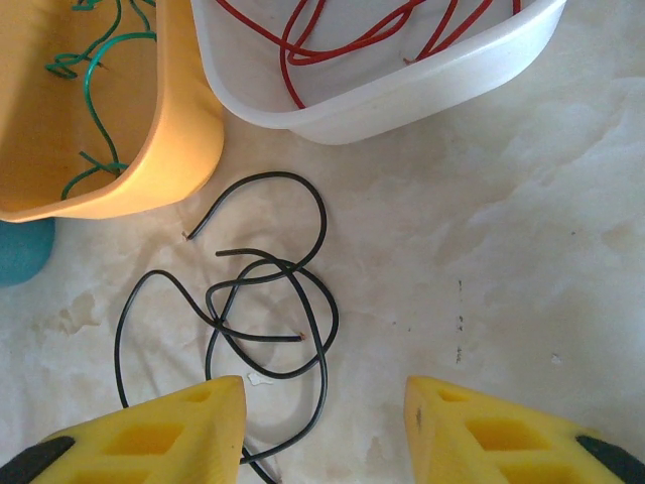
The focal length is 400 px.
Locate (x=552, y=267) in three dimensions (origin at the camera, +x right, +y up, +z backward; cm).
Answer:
(10.1, -0.9, -17.3)

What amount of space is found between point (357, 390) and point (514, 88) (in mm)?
167

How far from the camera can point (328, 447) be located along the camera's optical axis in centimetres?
20.7

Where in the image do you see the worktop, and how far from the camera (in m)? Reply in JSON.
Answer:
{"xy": [504, 252], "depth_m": 0.182}

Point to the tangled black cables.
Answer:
(289, 270)

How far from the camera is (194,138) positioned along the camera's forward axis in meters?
0.213

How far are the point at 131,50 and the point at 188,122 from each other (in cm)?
13.8

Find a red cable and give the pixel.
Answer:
[345,48]

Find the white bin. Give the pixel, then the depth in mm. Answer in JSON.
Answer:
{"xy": [403, 91], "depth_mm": 152}

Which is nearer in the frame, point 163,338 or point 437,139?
point 437,139

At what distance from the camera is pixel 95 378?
28.1 centimetres

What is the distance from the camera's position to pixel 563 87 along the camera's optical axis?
0.178m

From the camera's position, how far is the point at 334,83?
0.222 meters

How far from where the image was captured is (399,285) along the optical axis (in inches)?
7.86

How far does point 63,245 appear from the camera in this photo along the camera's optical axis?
0.308m

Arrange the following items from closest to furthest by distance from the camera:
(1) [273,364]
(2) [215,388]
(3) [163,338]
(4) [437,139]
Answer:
1. (2) [215,388]
2. (4) [437,139]
3. (1) [273,364]
4. (3) [163,338]

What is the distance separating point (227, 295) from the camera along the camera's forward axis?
241 millimetres

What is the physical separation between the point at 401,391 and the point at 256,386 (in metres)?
0.084

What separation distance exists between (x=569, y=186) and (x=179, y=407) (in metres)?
0.178

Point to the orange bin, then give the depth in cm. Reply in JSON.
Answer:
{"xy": [176, 131], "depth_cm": 19.8}

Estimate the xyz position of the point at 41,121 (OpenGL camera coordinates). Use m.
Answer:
(-0.204, 0.091, -0.285)

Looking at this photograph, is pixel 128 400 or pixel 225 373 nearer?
pixel 225 373
